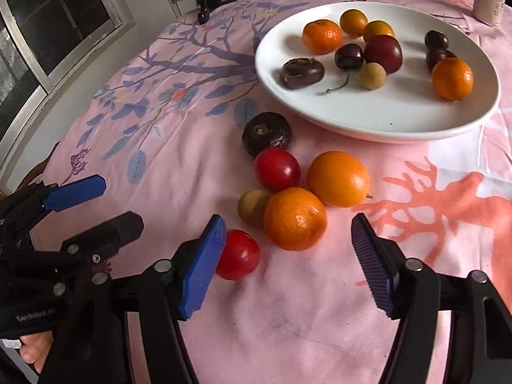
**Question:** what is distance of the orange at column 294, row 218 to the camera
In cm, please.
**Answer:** 12.7 cm, roughly.

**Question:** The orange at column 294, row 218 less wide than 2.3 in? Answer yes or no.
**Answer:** Yes

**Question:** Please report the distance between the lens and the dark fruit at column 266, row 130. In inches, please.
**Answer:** I'd say 7.2 in.

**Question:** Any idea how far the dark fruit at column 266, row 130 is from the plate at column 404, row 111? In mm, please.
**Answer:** 118 mm or so.

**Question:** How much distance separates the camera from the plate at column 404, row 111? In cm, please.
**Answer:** That's 18.7 cm.

